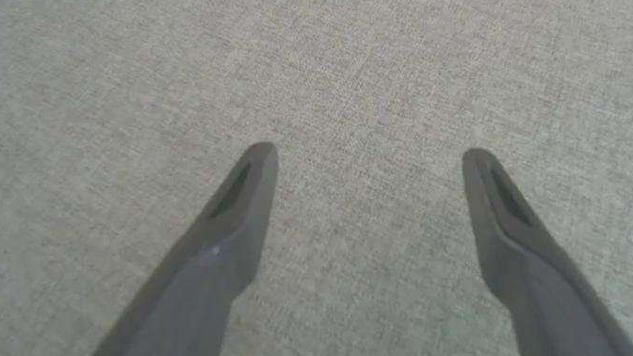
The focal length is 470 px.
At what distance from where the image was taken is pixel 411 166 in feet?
0.432

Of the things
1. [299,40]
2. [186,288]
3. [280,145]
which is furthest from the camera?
[299,40]

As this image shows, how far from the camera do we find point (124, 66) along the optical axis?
161 millimetres

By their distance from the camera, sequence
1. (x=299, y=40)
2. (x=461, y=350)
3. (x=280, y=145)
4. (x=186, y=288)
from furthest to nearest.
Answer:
(x=299, y=40), (x=280, y=145), (x=461, y=350), (x=186, y=288)

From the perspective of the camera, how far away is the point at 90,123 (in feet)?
0.493

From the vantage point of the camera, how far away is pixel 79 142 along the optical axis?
0.147 m

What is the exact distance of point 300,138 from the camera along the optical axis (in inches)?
5.50

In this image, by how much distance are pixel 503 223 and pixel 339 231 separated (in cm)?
5.0

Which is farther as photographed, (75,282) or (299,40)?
(299,40)

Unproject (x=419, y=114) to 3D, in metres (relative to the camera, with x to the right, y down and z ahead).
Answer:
(0.032, -0.020, 0.141)

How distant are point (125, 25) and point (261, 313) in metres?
0.119

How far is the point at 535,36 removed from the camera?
153 millimetres

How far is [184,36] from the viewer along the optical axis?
0.166 meters

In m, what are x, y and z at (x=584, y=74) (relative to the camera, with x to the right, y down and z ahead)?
(0.088, -0.034, 0.143)

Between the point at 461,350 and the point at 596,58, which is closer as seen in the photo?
the point at 461,350

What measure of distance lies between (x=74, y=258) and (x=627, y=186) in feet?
0.493

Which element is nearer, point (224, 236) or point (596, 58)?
point (224, 236)

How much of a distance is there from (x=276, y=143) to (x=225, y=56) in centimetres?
4.2

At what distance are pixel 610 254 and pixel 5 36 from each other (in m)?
0.213

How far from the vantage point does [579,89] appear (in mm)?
140

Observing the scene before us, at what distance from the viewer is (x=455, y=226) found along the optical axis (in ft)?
0.401

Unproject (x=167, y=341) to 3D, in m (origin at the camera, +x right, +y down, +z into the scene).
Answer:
(-0.020, 0.022, 0.067)

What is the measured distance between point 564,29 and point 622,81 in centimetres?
2.8
